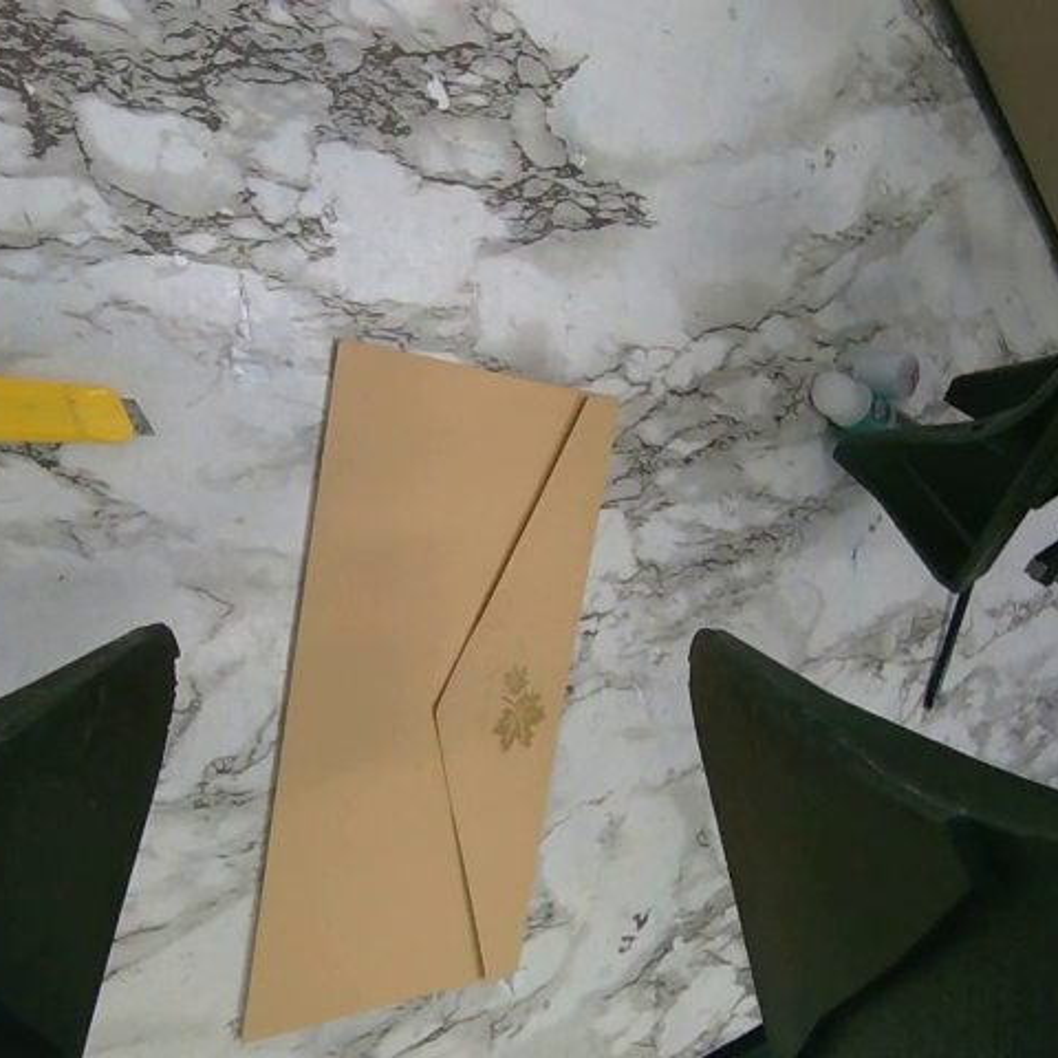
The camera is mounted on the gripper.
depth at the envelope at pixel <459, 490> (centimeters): 27.8
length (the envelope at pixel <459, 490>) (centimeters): 22.1
